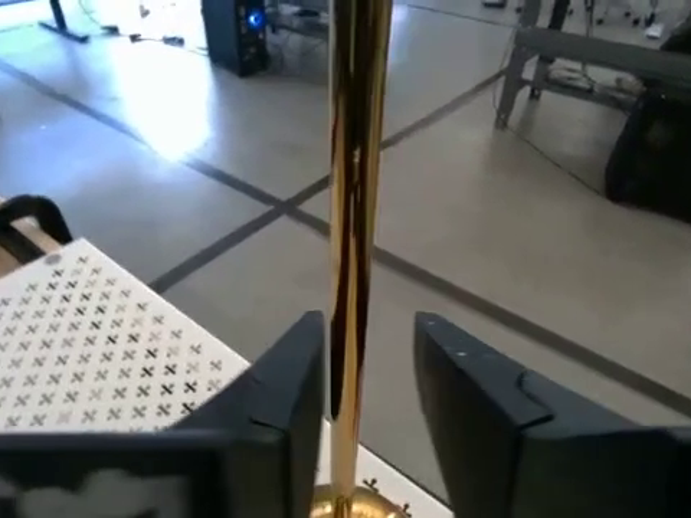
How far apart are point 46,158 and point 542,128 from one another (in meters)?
2.79

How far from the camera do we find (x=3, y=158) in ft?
8.06

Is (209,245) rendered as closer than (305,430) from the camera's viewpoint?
No

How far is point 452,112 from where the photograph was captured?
116.10 inches

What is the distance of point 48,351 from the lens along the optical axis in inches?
9.61

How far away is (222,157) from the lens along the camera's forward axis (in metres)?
2.49

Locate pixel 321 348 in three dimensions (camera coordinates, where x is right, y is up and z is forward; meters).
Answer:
(-0.004, -0.017, 0.087)

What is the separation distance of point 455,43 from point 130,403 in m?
4.30

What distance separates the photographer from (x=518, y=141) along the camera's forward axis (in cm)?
265.8

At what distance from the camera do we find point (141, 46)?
394.4 cm

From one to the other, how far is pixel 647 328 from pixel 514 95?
1.61 m

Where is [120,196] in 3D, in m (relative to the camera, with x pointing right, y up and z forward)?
(-1.071, 0.298, 2.191)

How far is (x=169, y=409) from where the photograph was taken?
0.723 feet

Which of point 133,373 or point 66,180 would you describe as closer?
point 133,373

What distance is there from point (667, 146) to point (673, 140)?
0.098ft

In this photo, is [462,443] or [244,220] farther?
[244,220]

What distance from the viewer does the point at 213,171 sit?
2367mm

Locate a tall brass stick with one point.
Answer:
(356, 202)
